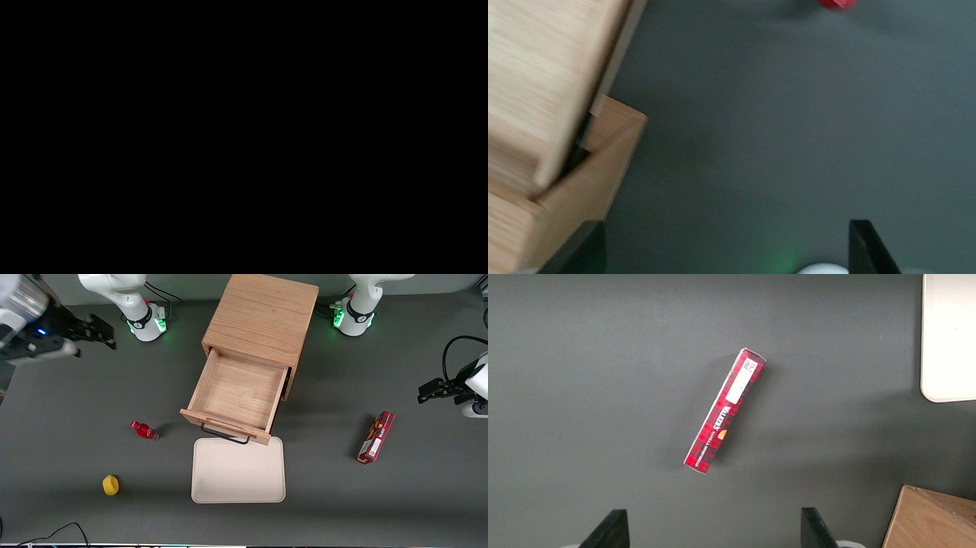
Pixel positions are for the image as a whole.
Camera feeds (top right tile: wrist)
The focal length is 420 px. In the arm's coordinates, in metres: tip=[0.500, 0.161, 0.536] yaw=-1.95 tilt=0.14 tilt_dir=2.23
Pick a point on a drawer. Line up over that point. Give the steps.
Drawer: at (497, 64)
Spot straight below the gripper: (767, 35)
Gap right in the picture ≈ -0.274 m
Gap up in the picture ≈ 0.012 m (measured parallel to the ground, though from here the point appears below the landing spot)
Picture right, in the arm's axes = (cos(yaw), sin(yaw)) = (cos(-1.95), sin(-1.95)) = (-0.370, -0.929)
Picture up, in the arm's axes = (-sin(yaw), cos(yaw)) = (0.929, -0.370)
Move = gap right × picture right + gap up × picture up = -0.274 × (-0.370, -0.929) + 0.012 × (0.929, -0.370) = (0.113, 0.250) m
Goal = tip + move = (0.500, 0.161) + (0.113, 0.250) = (0.613, 0.411) m
Length of the move = √(0.113² + 0.250²) = 0.274 m
Lined up already (within 0.02 m)? 0.274 ≥ 0.02, so no
